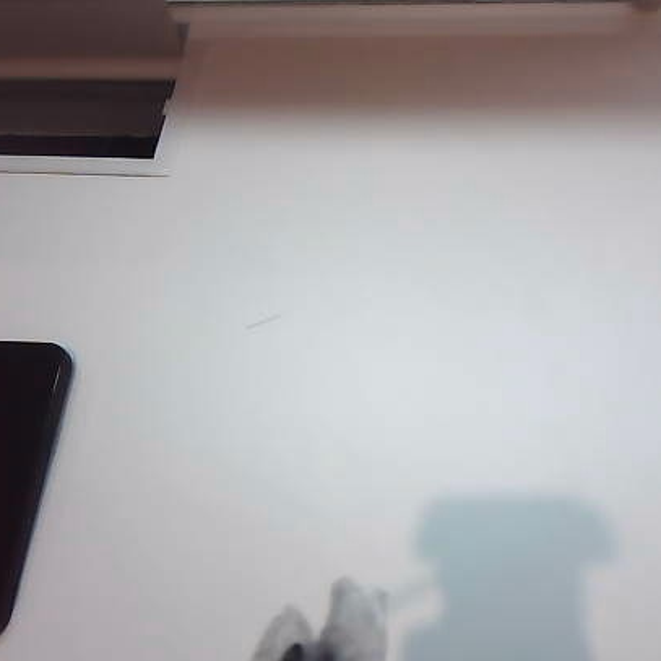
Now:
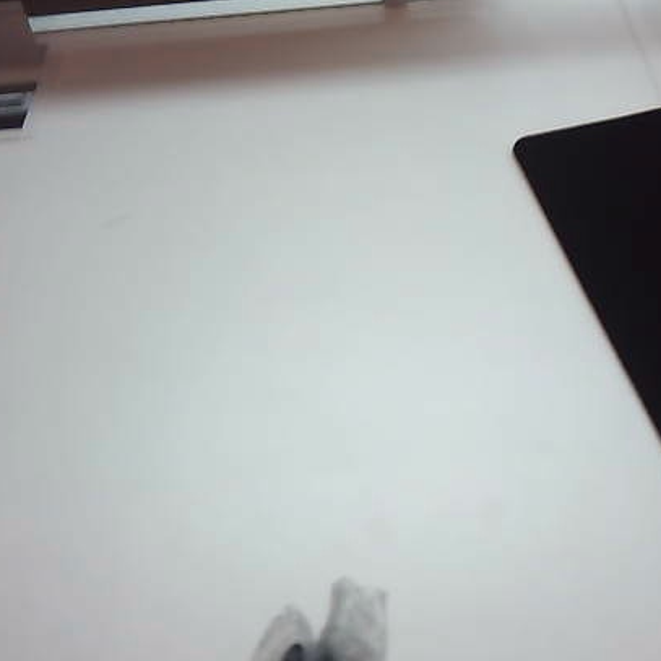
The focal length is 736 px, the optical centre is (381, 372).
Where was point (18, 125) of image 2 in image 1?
[149, 155]
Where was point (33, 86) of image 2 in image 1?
[169, 87]
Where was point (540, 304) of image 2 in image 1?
out of view
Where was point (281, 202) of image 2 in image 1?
[470, 320]
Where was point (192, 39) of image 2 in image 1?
[367, 36]
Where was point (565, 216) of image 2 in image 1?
out of view
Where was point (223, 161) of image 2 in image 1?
[398, 243]
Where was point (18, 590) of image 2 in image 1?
out of view
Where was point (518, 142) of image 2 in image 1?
out of view
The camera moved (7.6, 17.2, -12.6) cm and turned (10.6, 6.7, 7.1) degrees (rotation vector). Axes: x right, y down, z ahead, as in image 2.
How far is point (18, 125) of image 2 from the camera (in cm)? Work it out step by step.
In image 1: (149, 155)
Lens distortion: small
Without the rotation = (149, 155) rotated by (-10.6, -6.7, -7.1) degrees = (43, 326)
Shift in y = 326 - 125 = 201 px
Pixels from centre = 326 - 372 = -46 px
Depth = (focal length * move down - pixels from centre * move ahead) / shift = (736 * 17.2 - (-46) * (-12.6)) / 201 = (12659.2 - 579.6) / 201 = 12079.6 / 201 = 60.1 cm
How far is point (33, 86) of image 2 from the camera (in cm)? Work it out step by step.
In image 1: (169, 87)
Lens distortion: small
Without the rotation = (169, 87) rotated by (-10.6, -6.7, -7.1) degrees = (60, 259)
Shift in y = 259 - 86 = 173 px
Pixels from centre = 259 - 372 = -113 px
Depth = (focal length * move down - pixels from centre * move ahead) / shift = (736 * 17.2 - (-113) * (-12.6)) / 173 = (12659.2 - 1423.8) / 173 = 11235.4 / 173 = 64.9 cm
